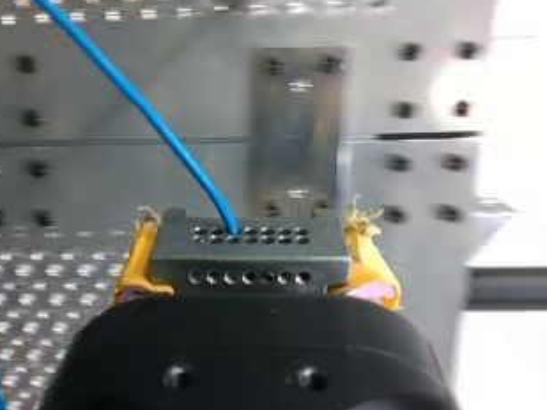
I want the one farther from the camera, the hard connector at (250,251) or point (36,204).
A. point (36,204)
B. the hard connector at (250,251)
A
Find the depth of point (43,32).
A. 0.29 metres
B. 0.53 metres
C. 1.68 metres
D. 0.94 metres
A
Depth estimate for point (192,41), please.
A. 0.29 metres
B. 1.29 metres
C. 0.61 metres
A
